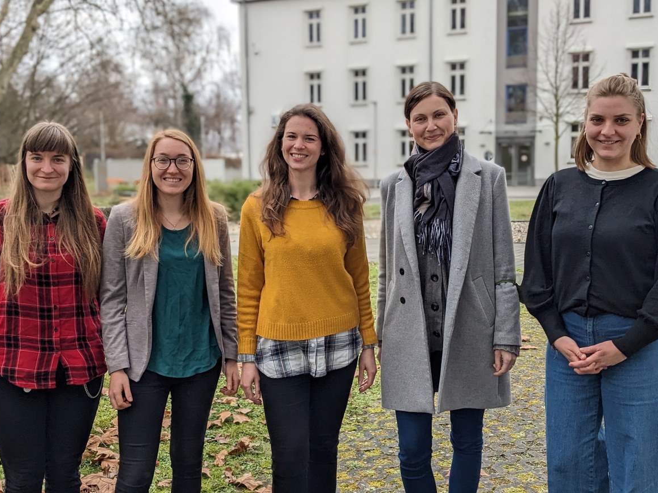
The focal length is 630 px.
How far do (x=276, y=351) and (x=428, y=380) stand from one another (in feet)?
2.36

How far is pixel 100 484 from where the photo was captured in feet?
12.2

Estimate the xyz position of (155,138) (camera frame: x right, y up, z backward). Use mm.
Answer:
(-818, 508, -2964)

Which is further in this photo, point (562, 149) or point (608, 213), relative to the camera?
point (562, 149)

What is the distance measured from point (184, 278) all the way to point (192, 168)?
52 cm

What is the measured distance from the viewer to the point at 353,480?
3.93m

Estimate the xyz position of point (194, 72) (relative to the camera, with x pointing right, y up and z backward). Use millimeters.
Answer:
(-10464, 13506, -48940)

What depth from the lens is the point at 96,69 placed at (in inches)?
1220

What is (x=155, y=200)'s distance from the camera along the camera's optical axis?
2.97 m

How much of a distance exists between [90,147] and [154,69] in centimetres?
1414

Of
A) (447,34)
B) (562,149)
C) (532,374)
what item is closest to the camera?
(532,374)

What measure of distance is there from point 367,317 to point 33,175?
1.68 metres

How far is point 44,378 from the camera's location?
2.68 meters

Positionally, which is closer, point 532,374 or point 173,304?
point 173,304

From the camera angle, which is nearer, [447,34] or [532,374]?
[532,374]

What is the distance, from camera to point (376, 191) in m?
25.3

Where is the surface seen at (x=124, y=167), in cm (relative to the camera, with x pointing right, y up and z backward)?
(-1352, 523, -4163)

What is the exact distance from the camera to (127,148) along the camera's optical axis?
2223 inches

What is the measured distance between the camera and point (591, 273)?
2608 millimetres

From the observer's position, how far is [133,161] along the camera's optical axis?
42203mm

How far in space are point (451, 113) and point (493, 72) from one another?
29431 millimetres

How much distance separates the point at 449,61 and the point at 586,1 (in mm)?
18507

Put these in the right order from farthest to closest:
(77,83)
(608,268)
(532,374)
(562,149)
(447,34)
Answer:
(77,83) > (447,34) > (562,149) > (532,374) > (608,268)
